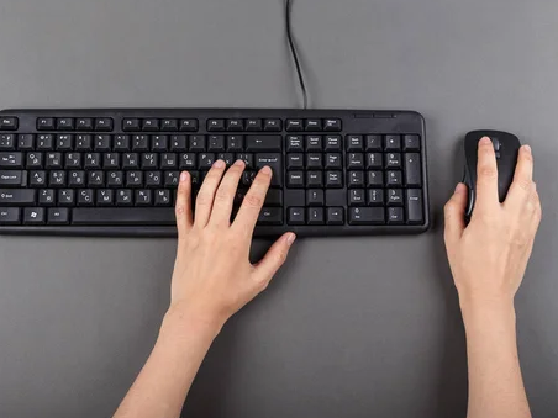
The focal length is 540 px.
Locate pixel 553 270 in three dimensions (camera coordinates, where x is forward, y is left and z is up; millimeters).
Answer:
(663, -338, -76)

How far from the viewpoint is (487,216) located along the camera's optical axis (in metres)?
0.65

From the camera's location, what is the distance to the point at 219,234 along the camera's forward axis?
2.10 feet

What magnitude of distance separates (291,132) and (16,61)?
1.23 ft

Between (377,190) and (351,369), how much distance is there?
0.22 metres

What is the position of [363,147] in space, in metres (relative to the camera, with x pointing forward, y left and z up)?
(0.67, -0.11, 0.08)

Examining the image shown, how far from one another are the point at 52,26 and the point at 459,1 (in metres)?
0.54

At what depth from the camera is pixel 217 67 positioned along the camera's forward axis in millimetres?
706

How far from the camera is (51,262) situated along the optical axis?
66 cm

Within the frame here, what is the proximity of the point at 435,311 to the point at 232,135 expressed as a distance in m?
0.33

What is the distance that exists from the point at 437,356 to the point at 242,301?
0.24 meters

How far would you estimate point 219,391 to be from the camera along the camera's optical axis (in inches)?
25.2

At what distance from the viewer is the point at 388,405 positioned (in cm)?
64

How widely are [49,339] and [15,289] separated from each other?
3.0 inches

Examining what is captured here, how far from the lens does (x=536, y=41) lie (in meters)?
0.71

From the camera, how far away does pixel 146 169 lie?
666 mm

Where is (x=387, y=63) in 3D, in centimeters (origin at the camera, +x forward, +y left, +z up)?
(71, -14, 19)

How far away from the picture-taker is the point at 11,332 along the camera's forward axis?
0.65m
